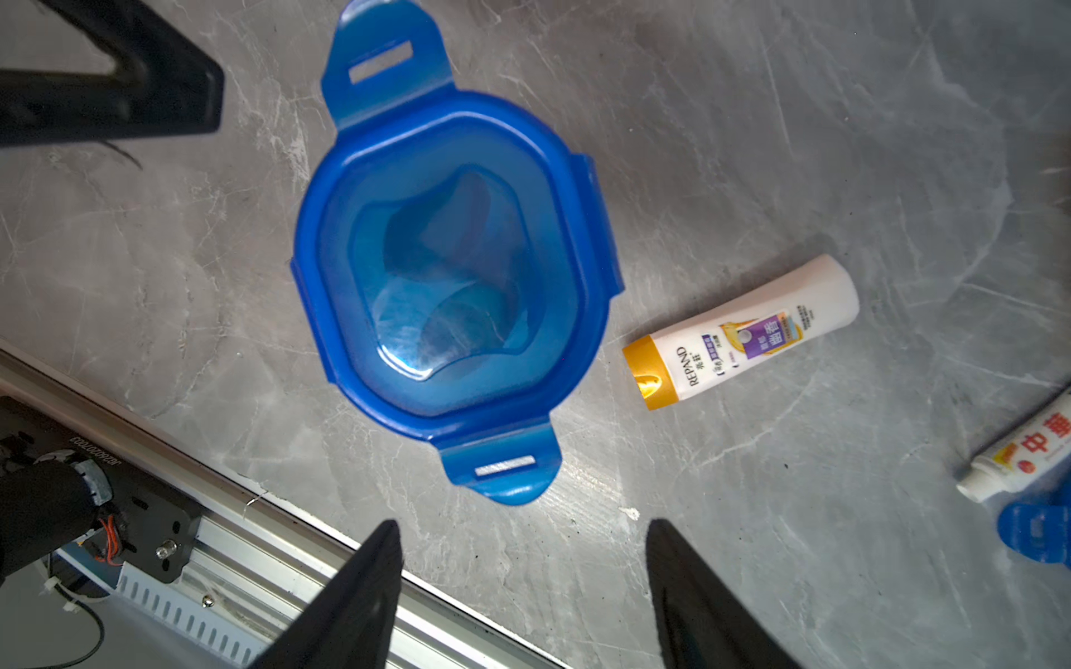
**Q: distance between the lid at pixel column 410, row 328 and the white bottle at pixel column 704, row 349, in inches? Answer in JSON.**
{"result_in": 6.7}

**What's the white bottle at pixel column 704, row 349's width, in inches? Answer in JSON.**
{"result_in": 1.4}

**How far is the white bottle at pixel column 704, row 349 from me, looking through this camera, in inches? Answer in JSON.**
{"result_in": 8.2}

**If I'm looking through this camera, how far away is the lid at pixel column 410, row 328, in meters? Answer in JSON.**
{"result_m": 0.102}

